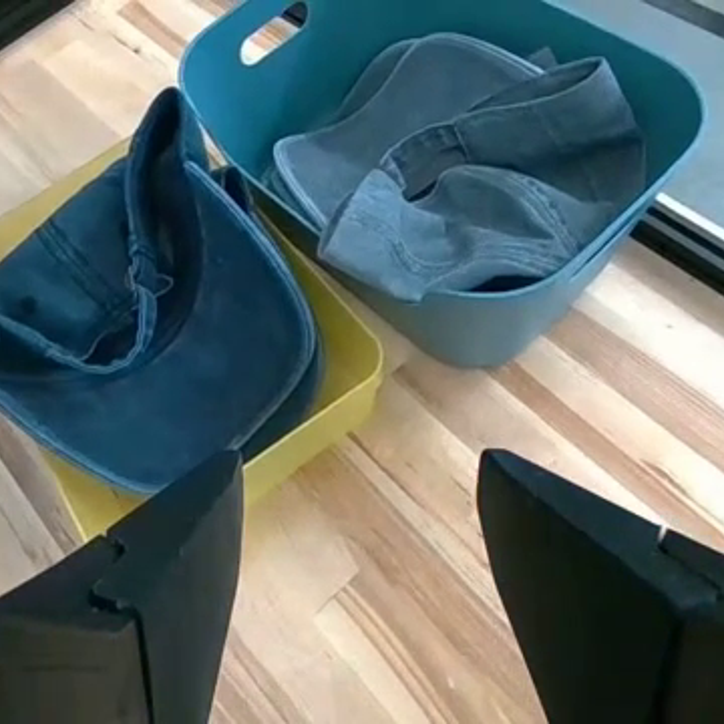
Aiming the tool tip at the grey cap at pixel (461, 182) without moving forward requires 81 mm right and 20 mm up.
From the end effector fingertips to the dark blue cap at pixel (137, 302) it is 290 mm.
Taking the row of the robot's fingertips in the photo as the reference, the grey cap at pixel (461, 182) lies above it.
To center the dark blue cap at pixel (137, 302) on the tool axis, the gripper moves 108 mm left and 43 mm down.
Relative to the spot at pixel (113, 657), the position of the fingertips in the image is higher.
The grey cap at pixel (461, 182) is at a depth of 392 mm.
